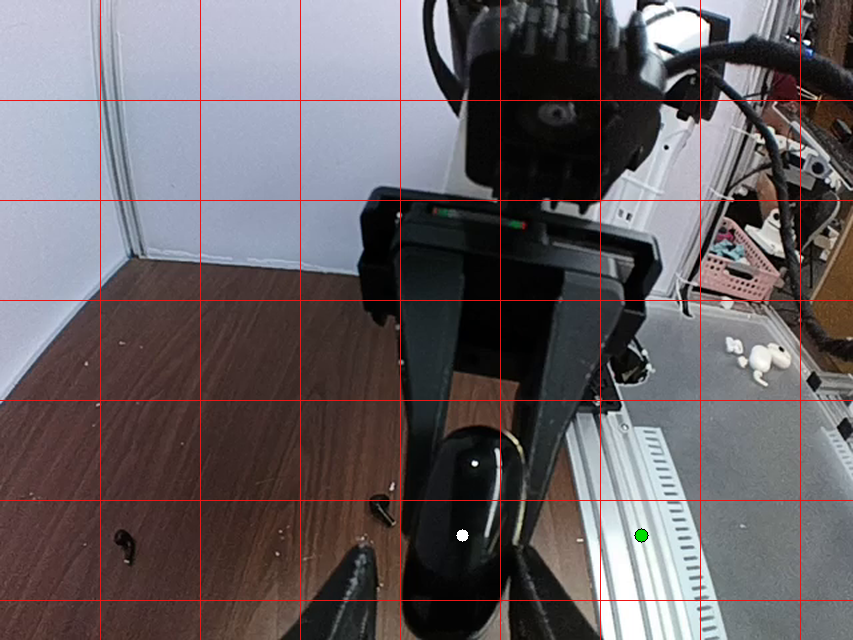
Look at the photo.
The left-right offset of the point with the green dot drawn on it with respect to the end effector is 20 cm right.
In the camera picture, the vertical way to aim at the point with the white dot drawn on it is up.
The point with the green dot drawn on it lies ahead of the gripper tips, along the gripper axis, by 20 cm.
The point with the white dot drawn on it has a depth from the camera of 9 cm.
